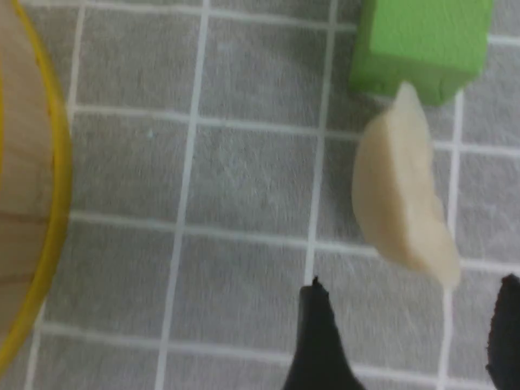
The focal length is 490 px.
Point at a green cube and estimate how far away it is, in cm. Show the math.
Location: (421, 45)
Opposite edges: (357, 36), (484, 55)
Apparent span = √((484 − 357)² + (55 − 36)²) = 128 px
Real span ≈ 3.8 cm
Distance from the camera = focal length × real span ÷ apparent span = 490 × 3.8 ÷ 128 = 14.5 cm
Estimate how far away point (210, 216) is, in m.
0.181
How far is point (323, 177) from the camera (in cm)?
18.0
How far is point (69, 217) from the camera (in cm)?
18.3
